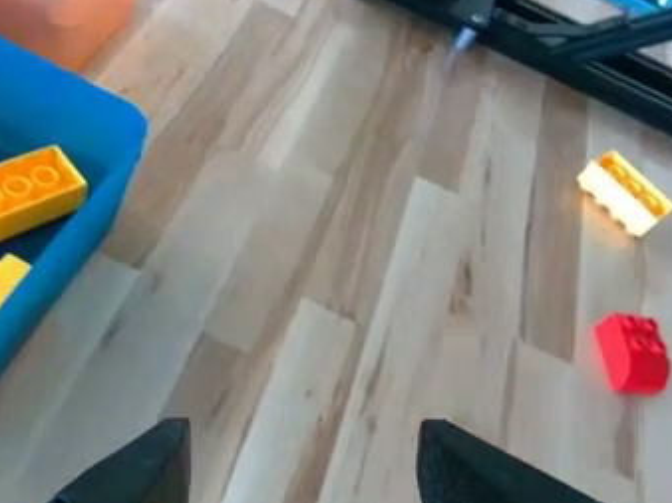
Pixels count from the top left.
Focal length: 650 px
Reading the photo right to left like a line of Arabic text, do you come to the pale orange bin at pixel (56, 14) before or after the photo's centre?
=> after
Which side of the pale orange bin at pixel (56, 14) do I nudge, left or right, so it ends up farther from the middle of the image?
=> right
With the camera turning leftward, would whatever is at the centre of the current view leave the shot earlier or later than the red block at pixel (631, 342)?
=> later
